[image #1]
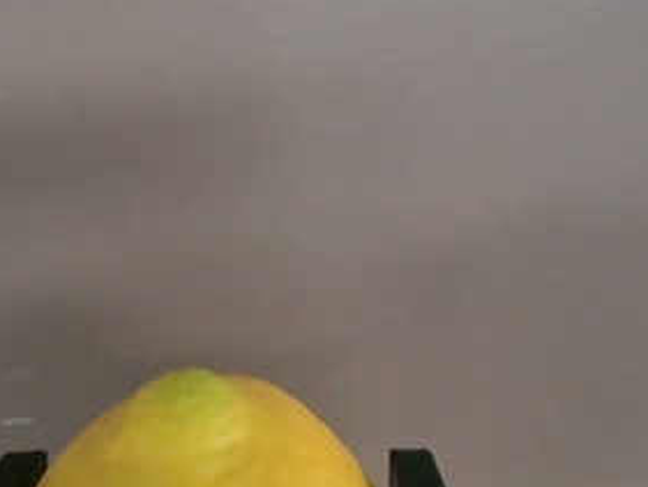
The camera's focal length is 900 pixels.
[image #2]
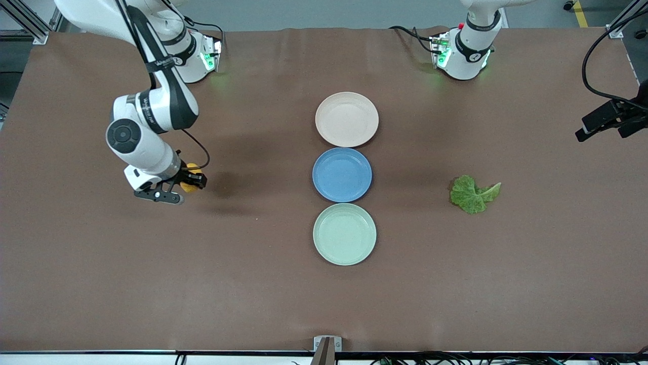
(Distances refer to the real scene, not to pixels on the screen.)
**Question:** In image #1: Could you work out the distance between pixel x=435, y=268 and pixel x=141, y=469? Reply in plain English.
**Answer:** My estimate is 0.15 metres.

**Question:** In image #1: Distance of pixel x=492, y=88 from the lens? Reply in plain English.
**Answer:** Depth: 0.25 metres.

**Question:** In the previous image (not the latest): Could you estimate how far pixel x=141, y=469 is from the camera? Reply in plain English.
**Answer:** 0.13 metres or so.

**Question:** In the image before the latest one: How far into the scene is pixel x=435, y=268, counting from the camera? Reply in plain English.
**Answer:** It's 0.27 metres away.

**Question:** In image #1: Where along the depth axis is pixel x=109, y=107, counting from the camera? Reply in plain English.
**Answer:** Estimated at 0.25 metres.

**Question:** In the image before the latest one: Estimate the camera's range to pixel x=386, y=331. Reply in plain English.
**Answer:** 0.27 metres or so.

